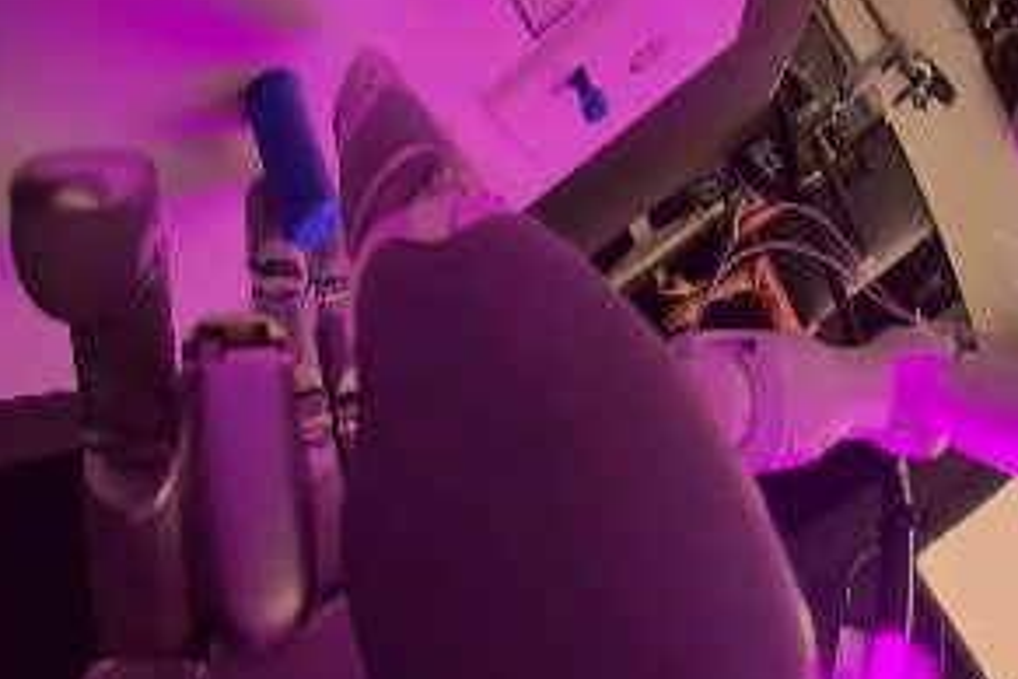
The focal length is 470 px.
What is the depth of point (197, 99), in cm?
11.8
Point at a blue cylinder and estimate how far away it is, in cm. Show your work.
Location: (306, 204)
Endpoints: (267, 71), (317, 246)
Apparent span = sqrt((317 - 267)^2 + (246 - 71)^2) = 182 px
Real span: about 4.4 cm
Distance from the camera = focal length * real span / apparent span = 470 * 4.4 / 182 = 11.4 cm
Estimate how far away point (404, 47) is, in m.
0.148
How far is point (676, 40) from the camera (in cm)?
23.5
